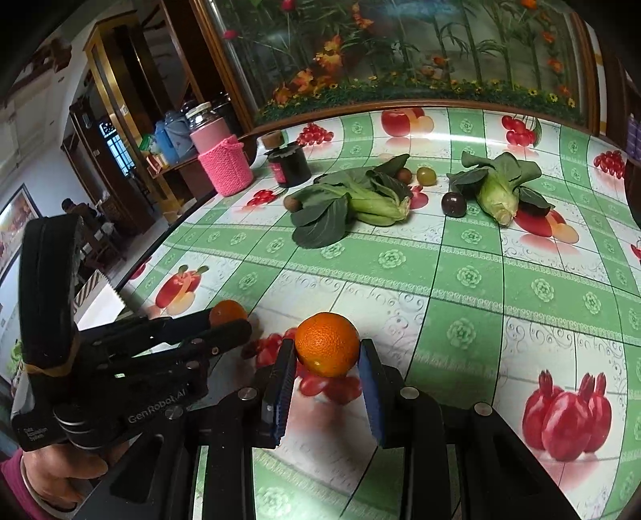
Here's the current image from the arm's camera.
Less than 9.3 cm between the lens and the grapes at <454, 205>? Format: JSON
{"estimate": false}

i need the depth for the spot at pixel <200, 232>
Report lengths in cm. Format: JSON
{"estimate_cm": 35.8}

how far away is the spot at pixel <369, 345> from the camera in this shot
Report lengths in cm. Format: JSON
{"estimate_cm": 11.1}

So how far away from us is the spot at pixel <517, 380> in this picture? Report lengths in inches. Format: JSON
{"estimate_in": 4.3}

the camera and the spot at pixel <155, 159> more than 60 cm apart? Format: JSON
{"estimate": true}

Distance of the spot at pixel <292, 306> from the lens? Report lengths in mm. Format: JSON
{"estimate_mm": 200}

